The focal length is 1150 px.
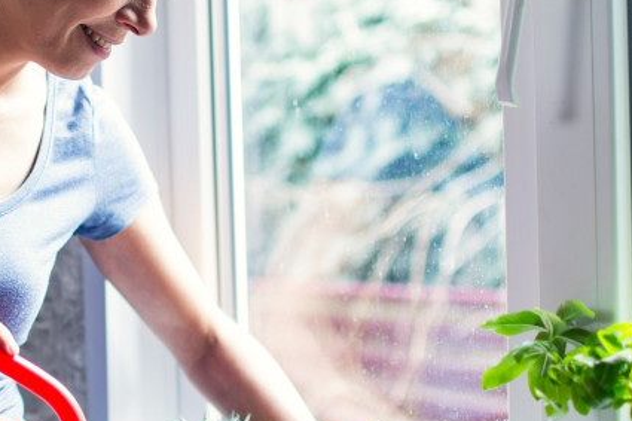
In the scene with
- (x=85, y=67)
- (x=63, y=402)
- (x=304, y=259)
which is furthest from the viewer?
(x=304, y=259)

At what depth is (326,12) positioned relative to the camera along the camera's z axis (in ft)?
4.49

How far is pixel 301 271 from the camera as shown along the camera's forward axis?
1.42 m

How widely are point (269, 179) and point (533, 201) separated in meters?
0.43

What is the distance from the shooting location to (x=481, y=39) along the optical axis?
1.20 meters

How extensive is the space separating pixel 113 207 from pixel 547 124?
0.49 m

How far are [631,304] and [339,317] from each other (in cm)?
42

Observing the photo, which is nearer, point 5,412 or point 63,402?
point 63,402

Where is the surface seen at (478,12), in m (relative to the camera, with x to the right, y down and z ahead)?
(0.17, -0.20, 1.20)

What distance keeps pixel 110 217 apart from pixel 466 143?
0.40 metres

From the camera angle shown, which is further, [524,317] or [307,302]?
[307,302]

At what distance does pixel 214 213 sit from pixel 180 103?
153mm

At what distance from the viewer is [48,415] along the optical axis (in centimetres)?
153

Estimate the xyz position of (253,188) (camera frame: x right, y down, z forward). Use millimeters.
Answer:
(-81, -29, 1478)

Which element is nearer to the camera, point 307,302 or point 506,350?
point 506,350

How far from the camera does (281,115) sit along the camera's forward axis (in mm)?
1437

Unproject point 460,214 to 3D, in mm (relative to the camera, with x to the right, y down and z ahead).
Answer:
(151, 5, 1225)

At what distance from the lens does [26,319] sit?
120cm

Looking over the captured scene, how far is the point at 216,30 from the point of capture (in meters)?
1.49

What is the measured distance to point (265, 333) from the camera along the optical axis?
1477 millimetres

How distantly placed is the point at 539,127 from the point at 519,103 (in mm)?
34

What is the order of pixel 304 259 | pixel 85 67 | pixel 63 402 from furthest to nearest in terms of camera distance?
pixel 304 259, pixel 85 67, pixel 63 402

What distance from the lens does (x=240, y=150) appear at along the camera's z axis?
1.49m
